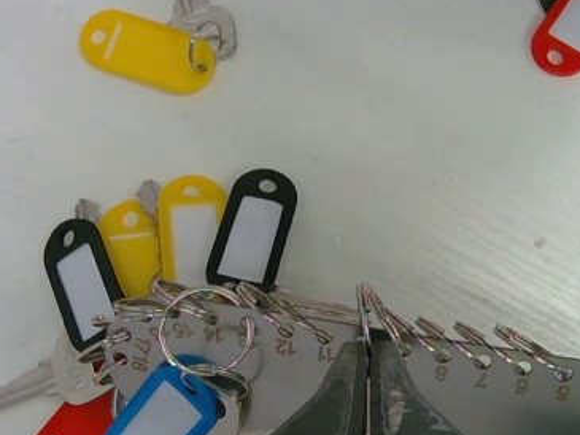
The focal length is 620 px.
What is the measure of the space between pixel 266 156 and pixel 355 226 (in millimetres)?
39

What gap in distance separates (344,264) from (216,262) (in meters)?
0.041

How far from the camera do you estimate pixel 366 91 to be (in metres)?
0.219

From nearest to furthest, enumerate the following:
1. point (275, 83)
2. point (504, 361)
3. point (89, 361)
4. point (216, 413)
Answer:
point (504, 361), point (216, 413), point (89, 361), point (275, 83)

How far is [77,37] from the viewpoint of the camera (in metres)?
0.234

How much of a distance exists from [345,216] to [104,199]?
0.081 m

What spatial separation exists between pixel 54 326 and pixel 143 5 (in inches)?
4.54

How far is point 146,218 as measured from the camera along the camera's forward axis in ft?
0.704

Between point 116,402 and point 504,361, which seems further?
point 116,402

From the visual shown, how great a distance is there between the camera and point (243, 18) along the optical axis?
22.9cm

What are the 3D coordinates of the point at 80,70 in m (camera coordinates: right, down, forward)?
(-0.071, -0.050, 0.231)

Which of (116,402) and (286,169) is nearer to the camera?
(116,402)

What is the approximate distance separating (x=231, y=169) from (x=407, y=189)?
0.197 ft

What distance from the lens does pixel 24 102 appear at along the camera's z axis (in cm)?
23.0

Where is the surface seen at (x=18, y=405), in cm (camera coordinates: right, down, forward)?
(-8.6, 6.0, 20.6)

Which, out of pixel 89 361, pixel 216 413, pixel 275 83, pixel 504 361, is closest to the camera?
pixel 504 361

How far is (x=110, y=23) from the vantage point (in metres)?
0.230

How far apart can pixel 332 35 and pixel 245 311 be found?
110 mm

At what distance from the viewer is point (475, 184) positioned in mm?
207

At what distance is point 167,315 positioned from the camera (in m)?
0.171

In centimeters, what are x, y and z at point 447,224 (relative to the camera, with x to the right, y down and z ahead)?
(5.3, 0.2, 20.5)

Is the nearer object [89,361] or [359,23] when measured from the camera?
[89,361]

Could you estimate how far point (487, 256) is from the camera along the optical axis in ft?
0.659
